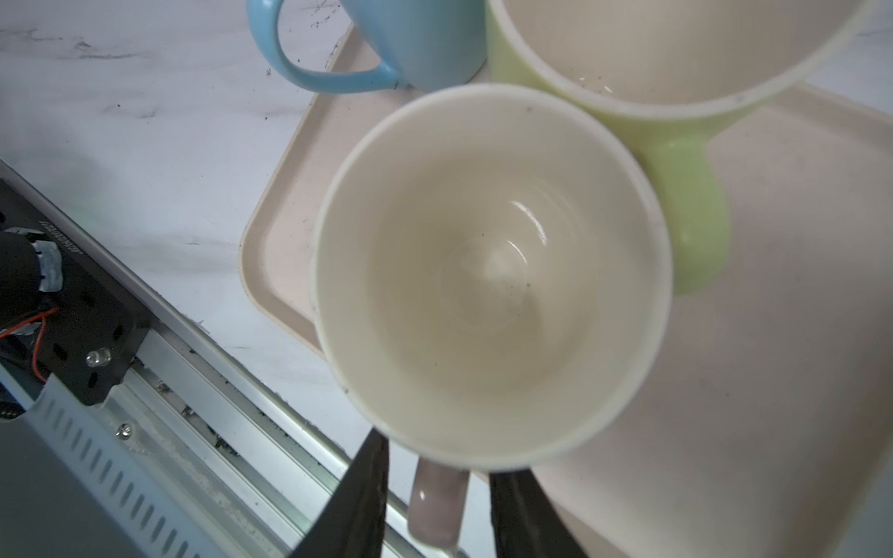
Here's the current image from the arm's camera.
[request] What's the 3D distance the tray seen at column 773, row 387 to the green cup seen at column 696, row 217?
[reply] Approximately 13.3 cm
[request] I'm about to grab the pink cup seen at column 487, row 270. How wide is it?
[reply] Approximately 7.8 cm
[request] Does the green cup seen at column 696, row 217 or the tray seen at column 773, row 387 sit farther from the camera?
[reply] The tray
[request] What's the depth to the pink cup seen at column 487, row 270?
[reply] Approximately 14.8 cm
